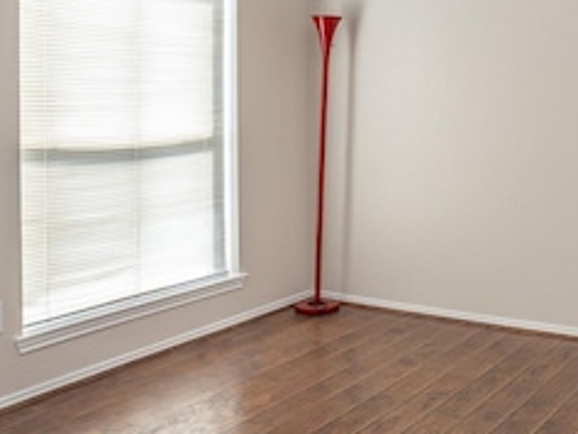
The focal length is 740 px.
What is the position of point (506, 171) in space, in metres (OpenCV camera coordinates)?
(1.14, -0.23, 3.75)

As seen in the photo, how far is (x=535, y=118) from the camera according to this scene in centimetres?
359

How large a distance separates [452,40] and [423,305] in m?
1.50

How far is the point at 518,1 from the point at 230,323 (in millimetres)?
2295

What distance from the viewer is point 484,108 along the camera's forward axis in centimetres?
378

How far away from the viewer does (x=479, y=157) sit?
384cm

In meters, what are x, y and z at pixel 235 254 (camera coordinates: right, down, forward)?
(-0.26, 0.19, 4.26)

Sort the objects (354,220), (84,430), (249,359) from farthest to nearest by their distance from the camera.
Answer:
(354,220), (249,359), (84,430)

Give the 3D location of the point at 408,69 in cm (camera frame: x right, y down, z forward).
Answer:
(67, -83, 405)

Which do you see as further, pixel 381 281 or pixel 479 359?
pixel 381 281

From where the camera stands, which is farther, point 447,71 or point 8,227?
point 447,71

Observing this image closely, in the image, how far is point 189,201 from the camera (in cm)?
406

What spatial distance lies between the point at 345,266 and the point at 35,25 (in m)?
2.16

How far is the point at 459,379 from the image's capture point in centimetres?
327

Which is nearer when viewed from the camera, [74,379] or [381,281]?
[74,379]

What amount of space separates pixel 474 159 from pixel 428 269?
69cm

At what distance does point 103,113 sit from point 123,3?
0.52 metres

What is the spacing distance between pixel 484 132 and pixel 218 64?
1.48m

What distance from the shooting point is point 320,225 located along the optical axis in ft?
14.9

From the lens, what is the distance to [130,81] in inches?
146

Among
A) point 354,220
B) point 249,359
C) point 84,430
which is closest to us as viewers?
point 84,430

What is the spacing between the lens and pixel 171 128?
392 cm

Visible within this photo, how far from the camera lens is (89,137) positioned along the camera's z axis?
357cm
